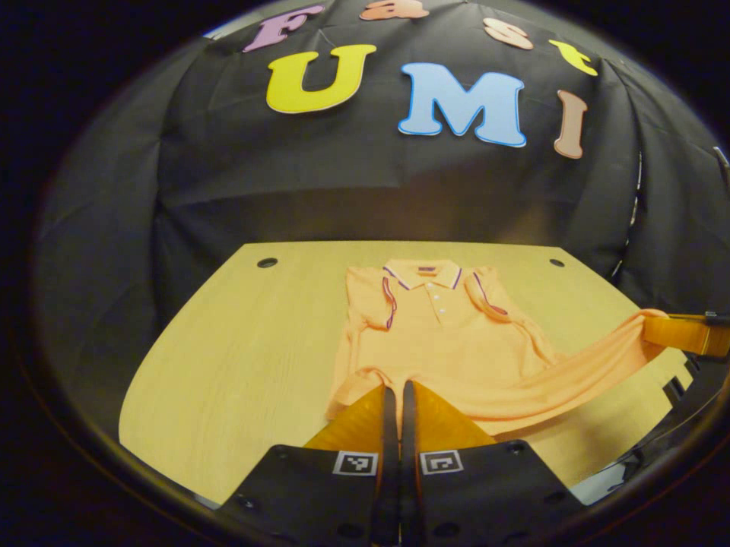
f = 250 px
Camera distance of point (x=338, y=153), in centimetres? 62.7
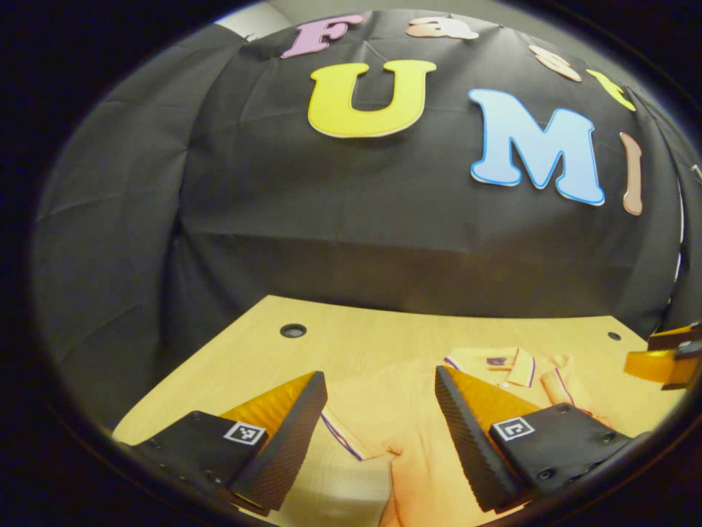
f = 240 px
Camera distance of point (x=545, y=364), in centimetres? 28.5
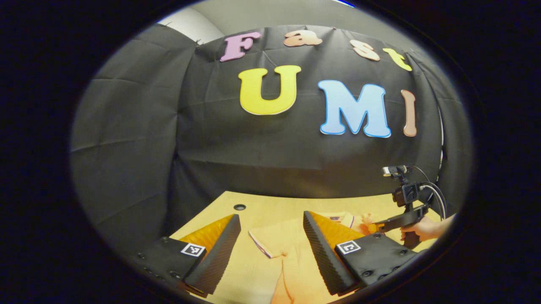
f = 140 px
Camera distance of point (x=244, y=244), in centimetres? 33.1
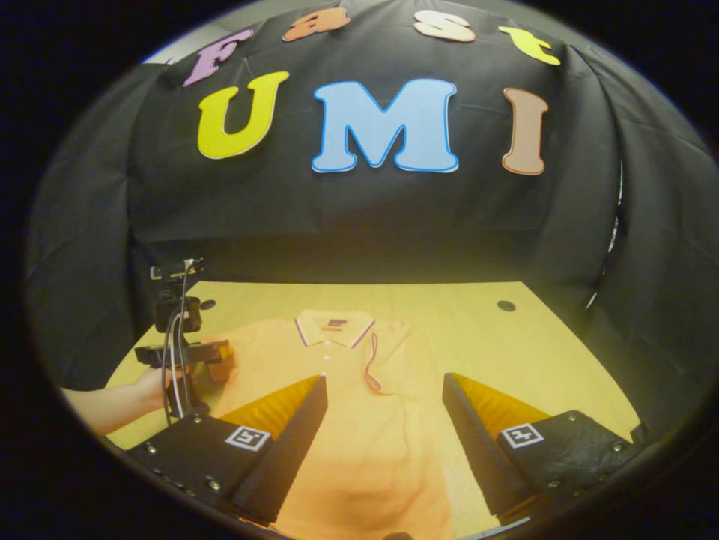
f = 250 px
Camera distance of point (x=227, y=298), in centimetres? 63.3
